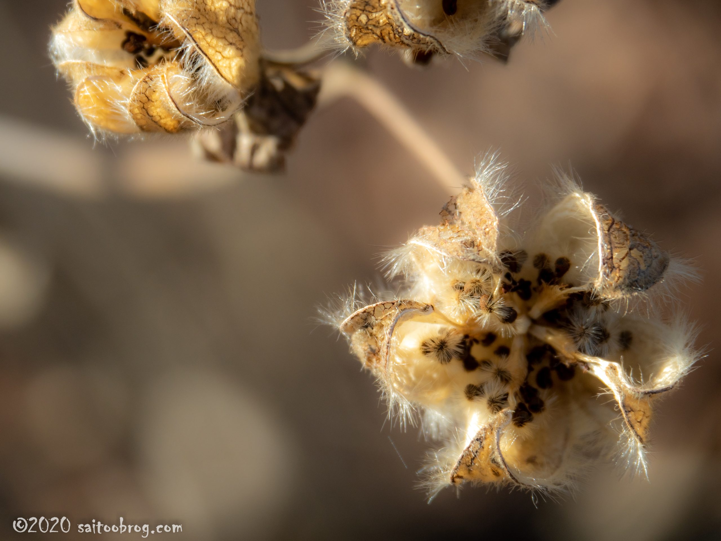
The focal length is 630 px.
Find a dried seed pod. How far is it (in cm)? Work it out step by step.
Location: (524, 338)
Edges: (357, 309), (689, 367)
Size in pixels = sqrt((689 - 357)^2 + (367 - 309)^2) = 337 px
True size: about 3.5 cm
Distance from the camera = focal length * true size / size in pixels = 630 * 3.5 / 337 = 6.5 cm
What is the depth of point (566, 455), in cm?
6.7
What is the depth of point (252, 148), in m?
0.087
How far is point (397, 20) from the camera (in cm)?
5.7
